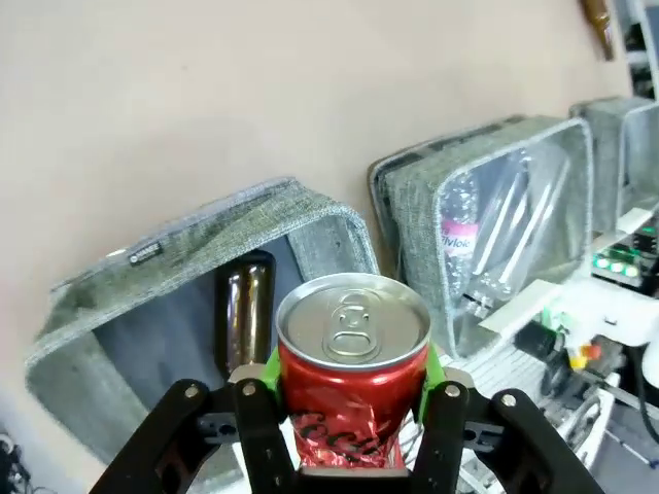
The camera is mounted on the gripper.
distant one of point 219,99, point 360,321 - point 219,99
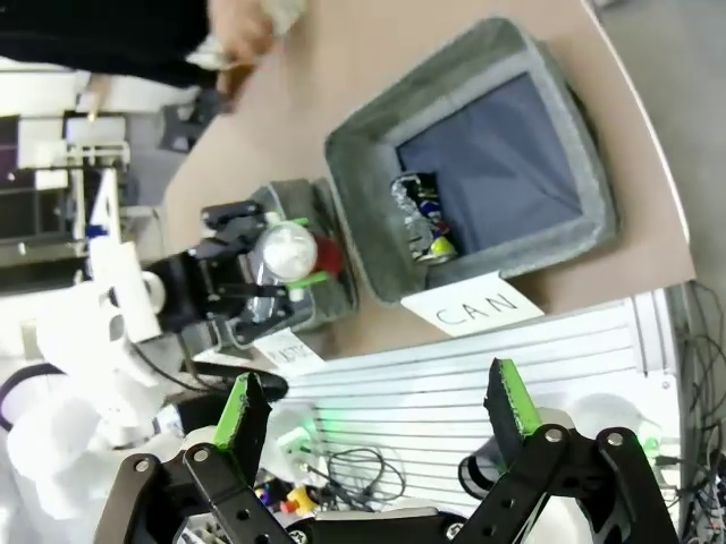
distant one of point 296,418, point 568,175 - point 296,418
